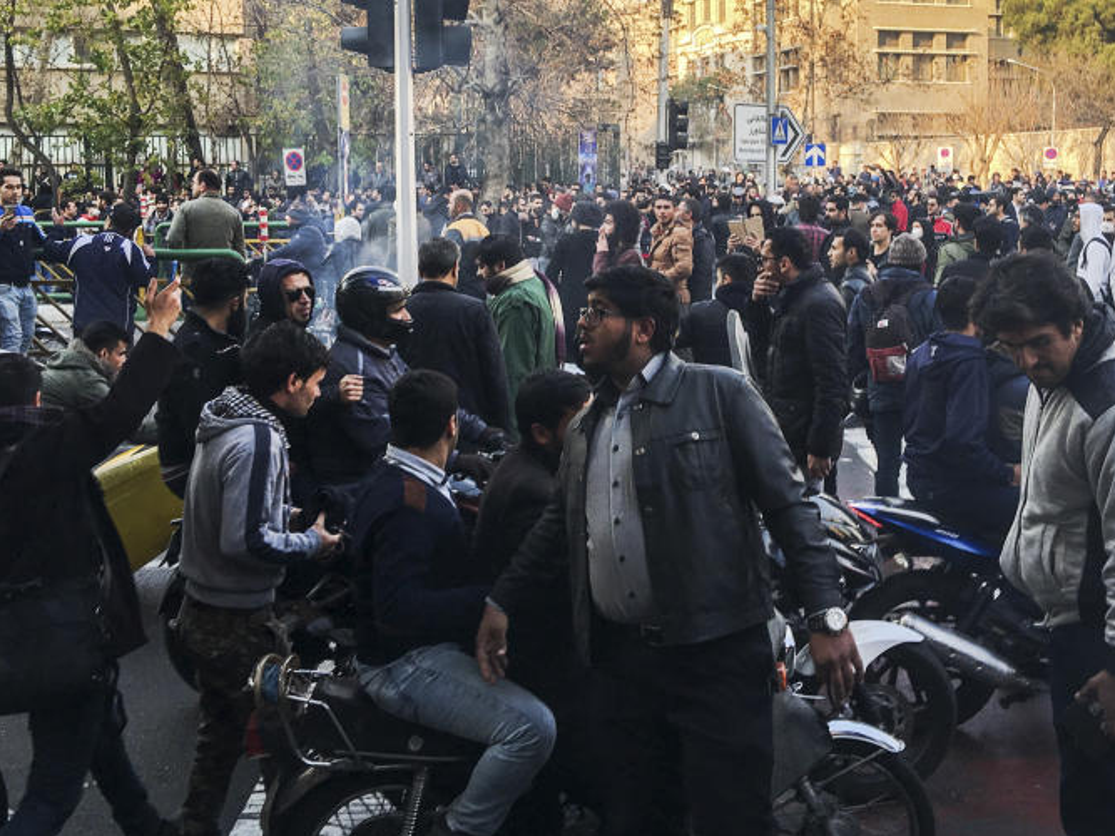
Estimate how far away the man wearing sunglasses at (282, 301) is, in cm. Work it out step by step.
Edges: (301, 263), (250, 334)
True span ≈ 37.4 cm
Span in the image = √((301 − 250)² + (334 − 263)²) = 87 px
Focal length ≈ 1500 px
Distance = focal length × true span / span in the image = 1500 × 37.4 / 87 = 644.8 cm
